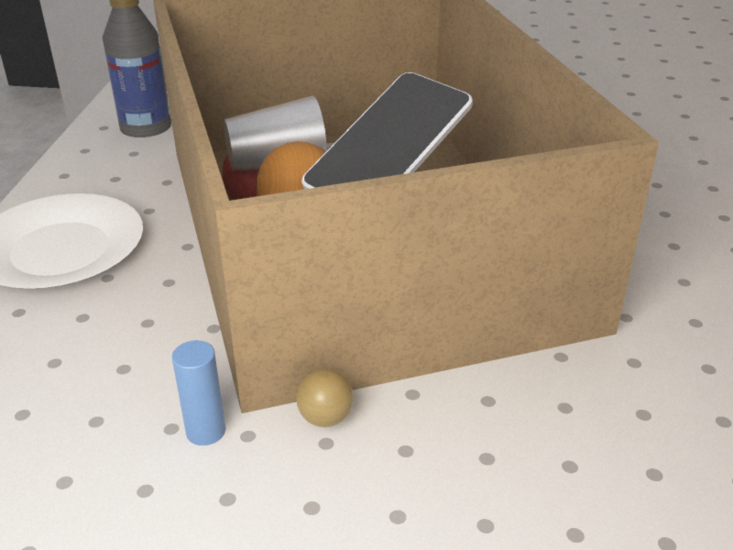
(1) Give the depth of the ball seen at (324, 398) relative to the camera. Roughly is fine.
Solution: Somewhere near 58 cm.
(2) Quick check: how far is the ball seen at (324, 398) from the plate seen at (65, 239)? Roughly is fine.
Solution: Straight line: 34 cm.
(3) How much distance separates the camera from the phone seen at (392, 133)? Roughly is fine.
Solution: Maybe 66 cm.
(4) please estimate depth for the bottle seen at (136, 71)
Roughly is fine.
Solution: Roughly 91 cm.
